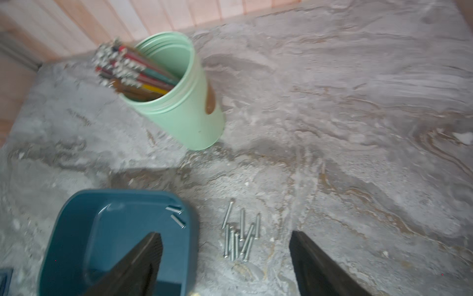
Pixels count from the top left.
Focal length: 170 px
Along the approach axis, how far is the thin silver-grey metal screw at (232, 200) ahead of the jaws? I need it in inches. 6.0
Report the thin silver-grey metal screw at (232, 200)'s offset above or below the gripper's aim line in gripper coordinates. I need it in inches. down 4.6
